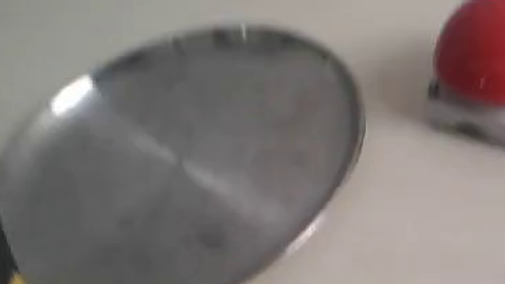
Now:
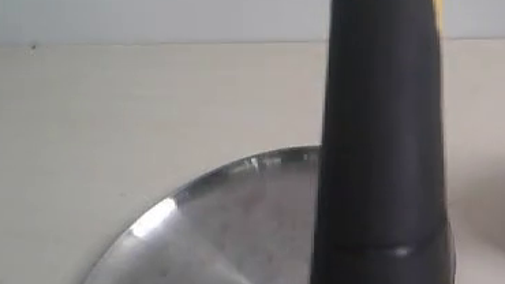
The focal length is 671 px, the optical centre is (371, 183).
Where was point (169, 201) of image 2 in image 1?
[87, 78]
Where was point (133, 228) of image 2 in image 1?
[52, 104]
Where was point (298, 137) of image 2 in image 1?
[221, 14]
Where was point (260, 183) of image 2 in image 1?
[180, 60]
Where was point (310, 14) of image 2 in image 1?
out of view
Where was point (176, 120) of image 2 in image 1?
out of view
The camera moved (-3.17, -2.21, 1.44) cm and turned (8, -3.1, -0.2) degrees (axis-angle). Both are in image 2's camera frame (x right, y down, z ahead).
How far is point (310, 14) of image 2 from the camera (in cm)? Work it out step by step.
Match in image 1: out of view, so can't triangulate
Depth: about 65.5 cm
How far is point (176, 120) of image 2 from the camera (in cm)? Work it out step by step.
Match in image 1: out of view, so can't triangulate
Depth: about 63.7 cm
